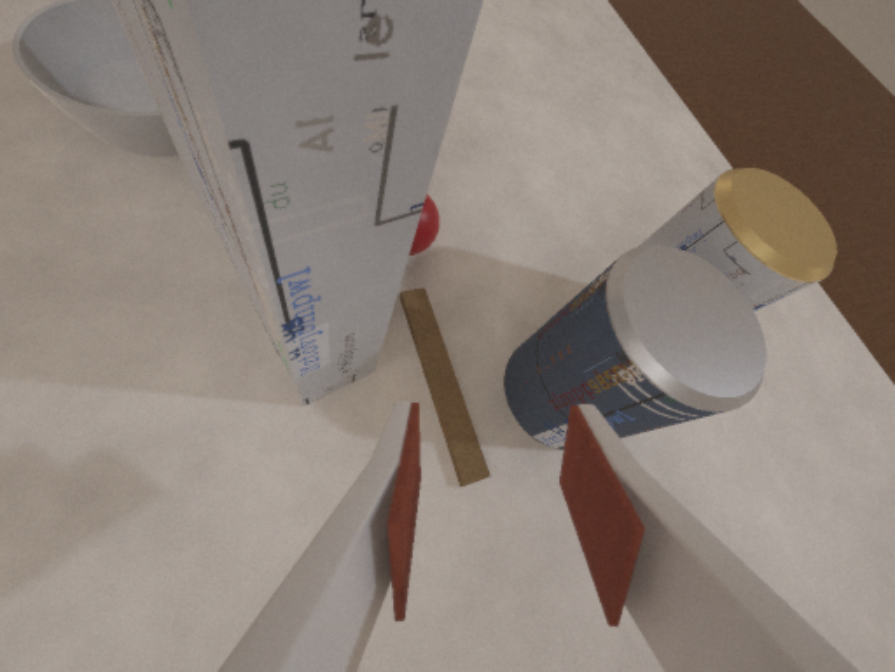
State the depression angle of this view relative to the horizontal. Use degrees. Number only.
61
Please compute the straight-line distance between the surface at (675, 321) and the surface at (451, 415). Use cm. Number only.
12.0
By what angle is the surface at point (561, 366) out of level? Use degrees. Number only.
90
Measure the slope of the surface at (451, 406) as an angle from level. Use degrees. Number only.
0
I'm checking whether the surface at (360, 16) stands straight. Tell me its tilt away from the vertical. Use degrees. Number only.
0
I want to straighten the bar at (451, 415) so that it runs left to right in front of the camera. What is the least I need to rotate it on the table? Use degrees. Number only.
71
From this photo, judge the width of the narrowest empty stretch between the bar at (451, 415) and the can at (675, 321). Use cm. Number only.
2.7
